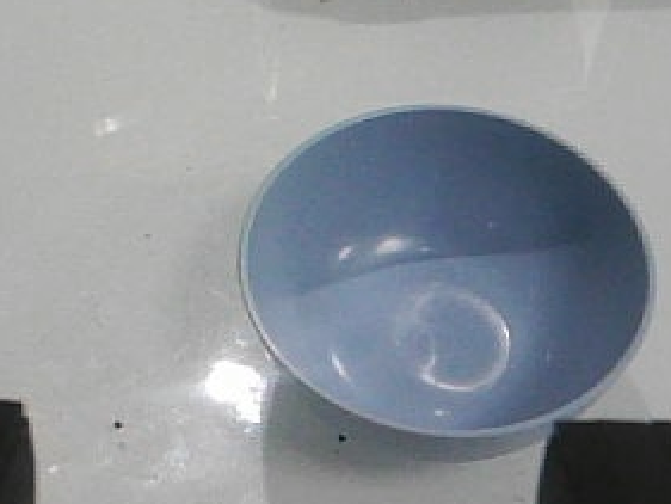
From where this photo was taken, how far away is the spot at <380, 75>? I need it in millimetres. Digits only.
510

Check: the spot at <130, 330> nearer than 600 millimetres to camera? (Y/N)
Y

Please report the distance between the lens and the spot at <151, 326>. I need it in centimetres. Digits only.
43.1

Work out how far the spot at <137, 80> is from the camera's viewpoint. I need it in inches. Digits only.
20.0

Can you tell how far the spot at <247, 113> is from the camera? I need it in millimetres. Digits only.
496

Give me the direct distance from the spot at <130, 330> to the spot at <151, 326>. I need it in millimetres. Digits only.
8

